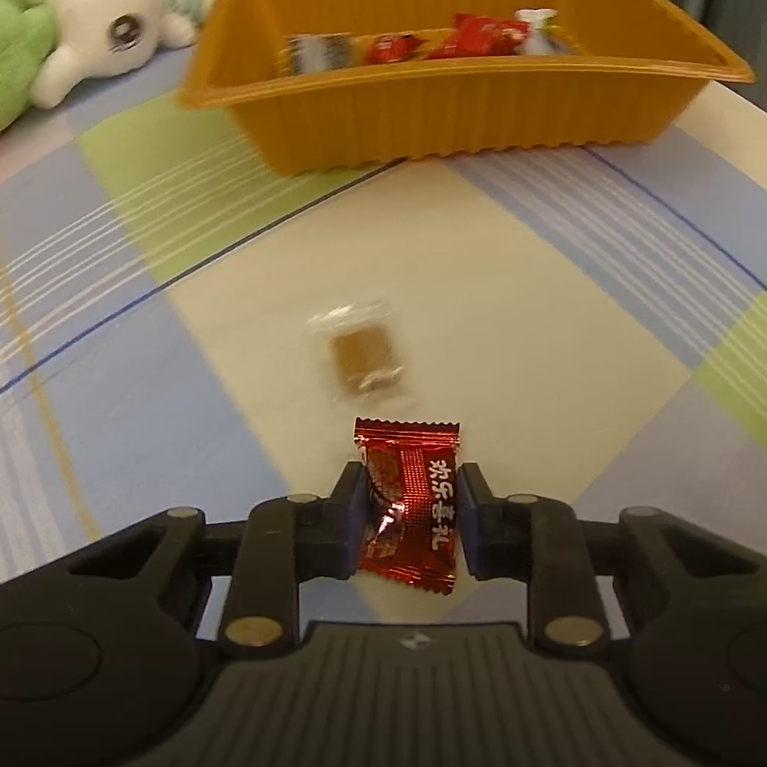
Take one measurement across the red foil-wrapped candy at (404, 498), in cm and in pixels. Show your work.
True span ≈ 4.8 cm
Edge pixels: (402, 583), (407, 422)
Apparent span = √((407 − 402)² + (583 − 422)²) = 161 px
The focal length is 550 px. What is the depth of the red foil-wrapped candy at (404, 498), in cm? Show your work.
Depth = focal length × true span ÷ apparent span = 550 × 4.8 ÷ 161 = 16.4 cm
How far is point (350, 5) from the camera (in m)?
0.331
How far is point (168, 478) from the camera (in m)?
0.174
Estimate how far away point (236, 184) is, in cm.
26.0
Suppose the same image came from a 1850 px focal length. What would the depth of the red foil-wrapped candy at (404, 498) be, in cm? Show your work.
Depth = focal length × true span ÷ apparent span = 1850 × 4.8 ÷ 161 = 55.2 cm
